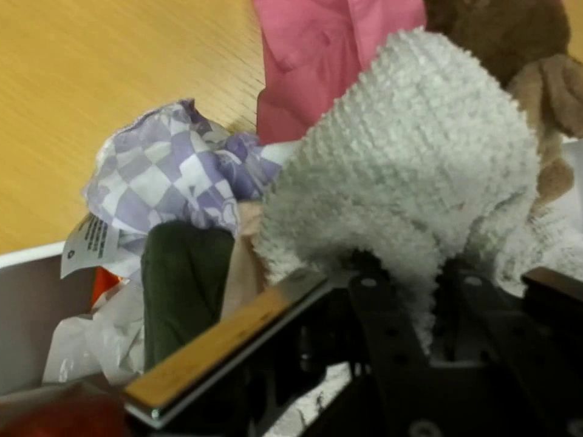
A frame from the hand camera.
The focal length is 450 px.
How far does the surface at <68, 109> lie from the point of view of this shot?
34.7 cm
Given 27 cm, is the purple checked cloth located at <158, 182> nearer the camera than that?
Yes
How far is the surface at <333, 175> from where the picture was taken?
14.5 cm
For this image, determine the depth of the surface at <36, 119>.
34.8 cm
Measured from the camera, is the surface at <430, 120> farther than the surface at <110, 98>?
No
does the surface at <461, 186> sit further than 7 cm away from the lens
Yes
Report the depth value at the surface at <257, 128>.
33.9 cm
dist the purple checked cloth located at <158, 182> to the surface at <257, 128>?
16.5 cm
